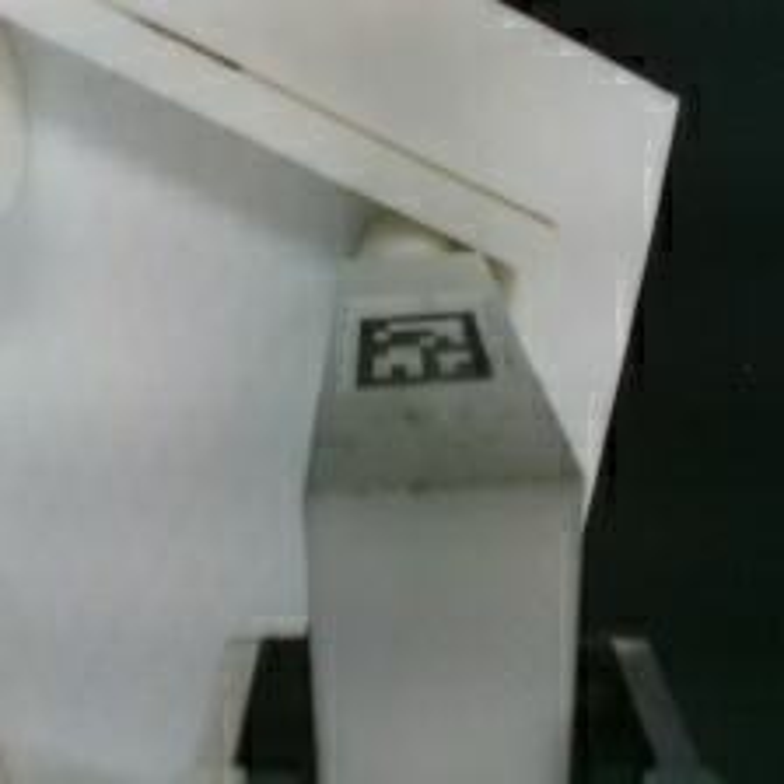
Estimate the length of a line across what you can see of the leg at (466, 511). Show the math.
Physical span ≈ 3.0 cm
Endpoints: (306, 511), (579, 511)
Apparent span = 579 - 306 = 273 px
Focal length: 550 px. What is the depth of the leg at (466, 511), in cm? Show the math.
Distance = focal length × physical span / apparent span = 550 × 3.0 / 273 = 6.0 cm
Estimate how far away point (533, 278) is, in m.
0.126
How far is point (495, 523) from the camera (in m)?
0.060
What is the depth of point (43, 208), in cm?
14.7
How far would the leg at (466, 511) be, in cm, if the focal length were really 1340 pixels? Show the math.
Distance = focal length × physical span / apparent span = 1340 × 3.0 / 273 = 14.7 cm
